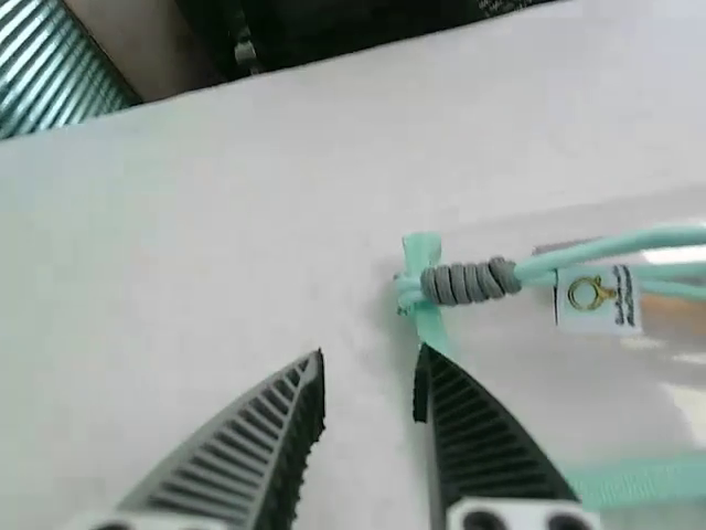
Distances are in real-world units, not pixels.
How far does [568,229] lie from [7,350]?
0.350 metres

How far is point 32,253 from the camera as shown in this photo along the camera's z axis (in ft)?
1.263

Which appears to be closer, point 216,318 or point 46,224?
point 216,318

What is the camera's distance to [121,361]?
0.288 metres

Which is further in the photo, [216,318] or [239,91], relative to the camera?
[239,91]

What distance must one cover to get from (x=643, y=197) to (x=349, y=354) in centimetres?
17.0

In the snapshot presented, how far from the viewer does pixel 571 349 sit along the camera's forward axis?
0.749ft

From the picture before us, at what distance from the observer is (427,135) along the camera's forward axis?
325 mm

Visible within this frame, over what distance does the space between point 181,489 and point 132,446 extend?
0.193 m

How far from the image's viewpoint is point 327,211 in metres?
0.312

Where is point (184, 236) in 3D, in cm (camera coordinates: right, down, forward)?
(-11.6, -2.1, 34.1)

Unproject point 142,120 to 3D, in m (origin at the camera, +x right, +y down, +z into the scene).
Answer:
(-0.197, -0.136, 0.464)

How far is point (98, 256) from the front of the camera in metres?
0.357

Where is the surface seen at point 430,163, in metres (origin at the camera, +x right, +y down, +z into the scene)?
(0.047, -0.064, 0.307)

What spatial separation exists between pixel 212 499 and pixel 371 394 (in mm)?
156

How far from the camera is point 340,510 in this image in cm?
20.6

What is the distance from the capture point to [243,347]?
269 millimetres

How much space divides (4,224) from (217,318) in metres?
0.267

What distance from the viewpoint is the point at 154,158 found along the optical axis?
1.368ft

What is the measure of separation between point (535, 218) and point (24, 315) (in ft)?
1.098
